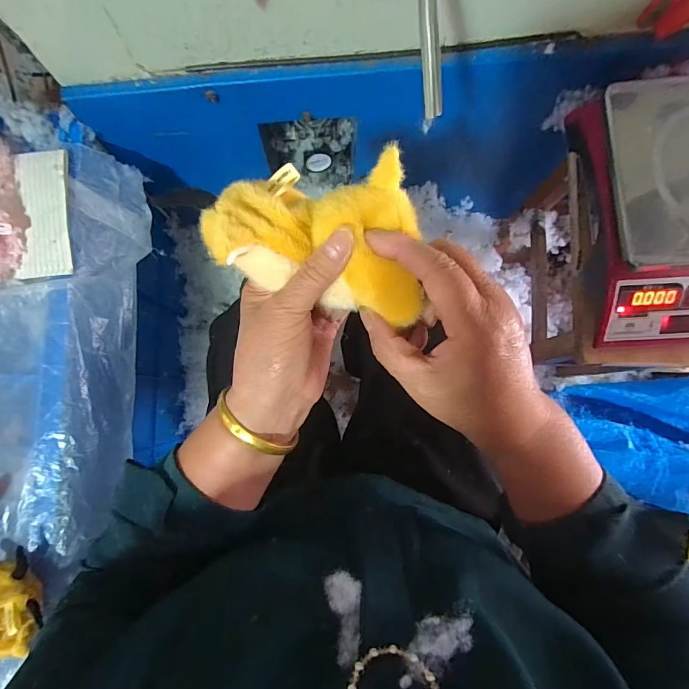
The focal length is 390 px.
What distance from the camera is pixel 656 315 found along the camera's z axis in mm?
529

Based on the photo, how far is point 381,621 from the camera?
182 millimetres

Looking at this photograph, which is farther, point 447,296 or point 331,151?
point 331,151

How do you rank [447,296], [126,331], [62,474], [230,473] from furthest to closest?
[126,331] → [62,474] → [230,473] → [447,296]

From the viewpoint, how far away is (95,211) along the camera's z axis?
54.2 cm

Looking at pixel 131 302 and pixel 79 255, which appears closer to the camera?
pixel 79 255

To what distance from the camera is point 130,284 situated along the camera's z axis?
1.888ft

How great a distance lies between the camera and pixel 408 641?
174 millimetres

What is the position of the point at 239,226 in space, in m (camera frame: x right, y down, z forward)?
(-0.061, -0.067, 0.221)

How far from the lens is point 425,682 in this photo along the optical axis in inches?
6.28

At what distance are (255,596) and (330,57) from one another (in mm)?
572

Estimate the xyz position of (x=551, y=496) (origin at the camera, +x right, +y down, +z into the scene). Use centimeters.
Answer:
(12.4, 9.3, 24.7)

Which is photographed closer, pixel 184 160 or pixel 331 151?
pixel 184 160

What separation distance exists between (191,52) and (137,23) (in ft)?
0.201

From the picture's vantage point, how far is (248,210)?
0.746ft

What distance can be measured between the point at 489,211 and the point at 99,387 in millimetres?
833

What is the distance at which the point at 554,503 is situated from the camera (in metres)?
0.249

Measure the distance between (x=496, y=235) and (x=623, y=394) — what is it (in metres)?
0.462

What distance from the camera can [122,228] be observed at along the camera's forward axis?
56.8 centimetres

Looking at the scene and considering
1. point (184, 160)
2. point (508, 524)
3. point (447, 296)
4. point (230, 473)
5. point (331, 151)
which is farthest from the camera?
point (331, 151)

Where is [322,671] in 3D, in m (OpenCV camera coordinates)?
(-0.010, 0.145, 0.165)

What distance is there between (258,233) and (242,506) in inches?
7.34

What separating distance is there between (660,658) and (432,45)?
1.297ft
